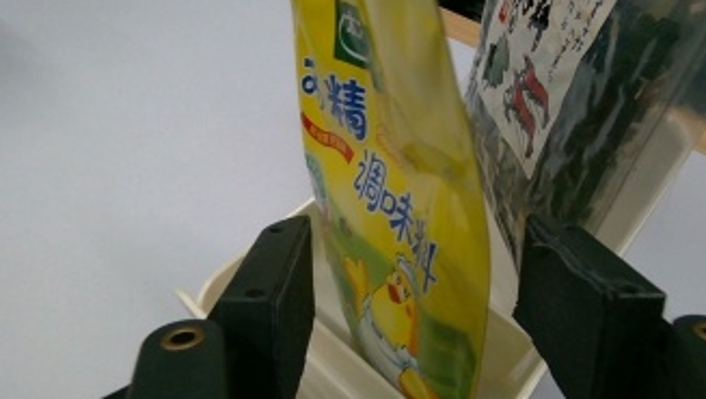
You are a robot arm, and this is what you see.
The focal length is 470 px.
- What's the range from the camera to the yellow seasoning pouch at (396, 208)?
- 0.147 m.
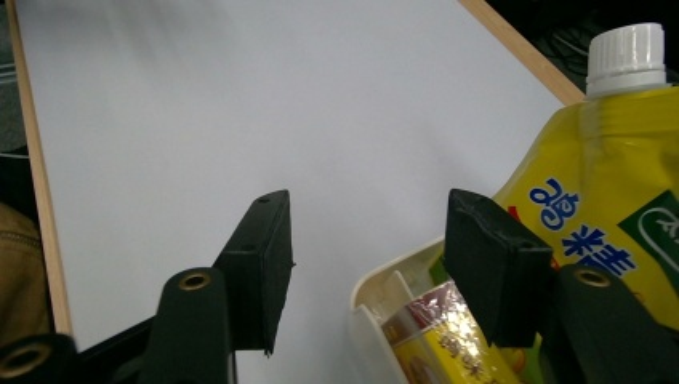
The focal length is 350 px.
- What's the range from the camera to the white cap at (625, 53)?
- 0.112 m.
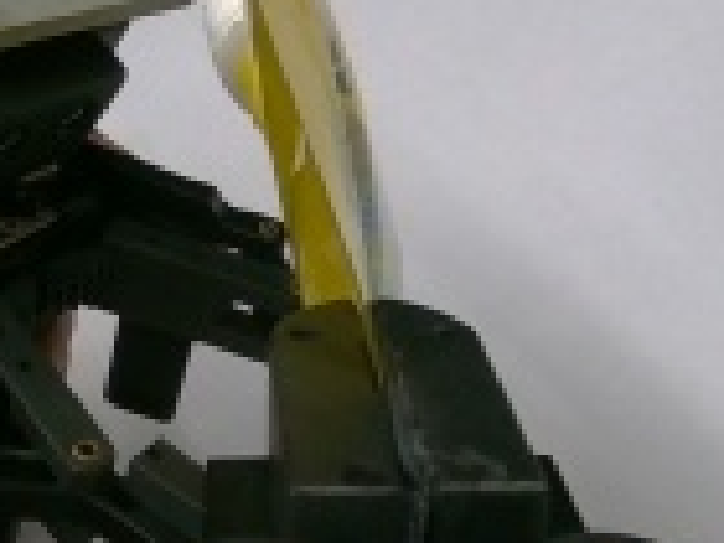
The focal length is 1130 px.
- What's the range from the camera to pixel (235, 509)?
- 0.090 m.
